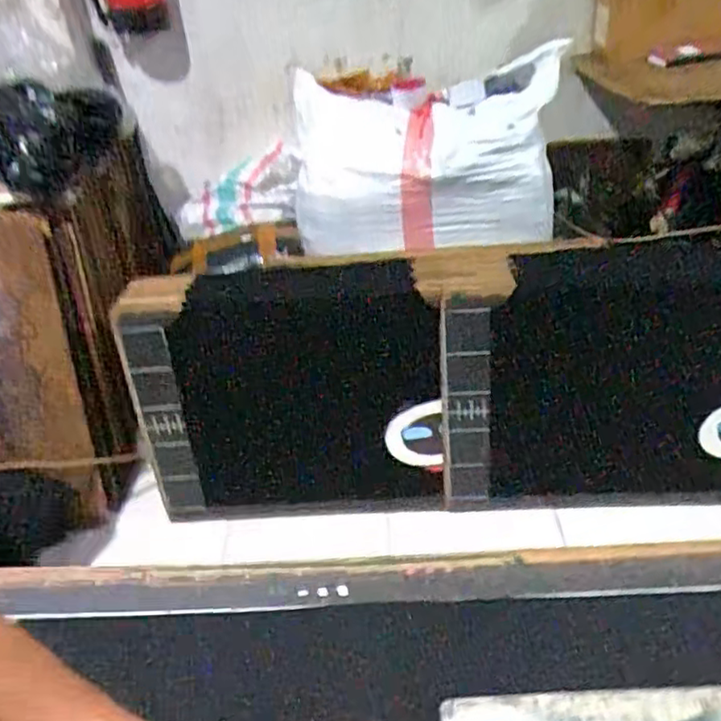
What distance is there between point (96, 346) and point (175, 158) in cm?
123.5

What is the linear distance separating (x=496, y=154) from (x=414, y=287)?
0.333 meters

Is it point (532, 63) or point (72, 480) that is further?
point (72, 480)

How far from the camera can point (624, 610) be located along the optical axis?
0.526 metres

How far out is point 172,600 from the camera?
562mm

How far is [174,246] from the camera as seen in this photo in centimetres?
193.2

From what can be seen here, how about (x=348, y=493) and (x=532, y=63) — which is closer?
(x=532, y=63)

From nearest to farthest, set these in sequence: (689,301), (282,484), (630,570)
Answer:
(630,570), (689,301), (282,484)

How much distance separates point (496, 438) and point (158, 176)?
1.405 meters

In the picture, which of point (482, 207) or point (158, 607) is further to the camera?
point (482, 207)

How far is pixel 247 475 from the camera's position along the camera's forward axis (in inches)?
64.91

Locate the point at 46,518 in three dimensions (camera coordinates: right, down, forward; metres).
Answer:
(-0.821, 0.413, 1.693)

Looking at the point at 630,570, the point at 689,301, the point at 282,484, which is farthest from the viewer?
the point at 282,484

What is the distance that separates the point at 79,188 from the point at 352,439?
1026 mm

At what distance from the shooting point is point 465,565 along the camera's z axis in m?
0.572

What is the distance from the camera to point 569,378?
147.2 cm

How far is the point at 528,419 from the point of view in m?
1.526

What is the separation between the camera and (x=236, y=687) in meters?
0.534

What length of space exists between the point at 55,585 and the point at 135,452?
3.794ft

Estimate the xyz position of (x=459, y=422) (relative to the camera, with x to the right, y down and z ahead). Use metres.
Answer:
(0.235, 0.147, 1.531)

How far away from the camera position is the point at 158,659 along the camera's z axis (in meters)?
0.541

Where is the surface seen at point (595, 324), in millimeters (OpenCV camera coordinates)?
(513, -78, 1411)

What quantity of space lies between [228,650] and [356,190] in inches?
44.07
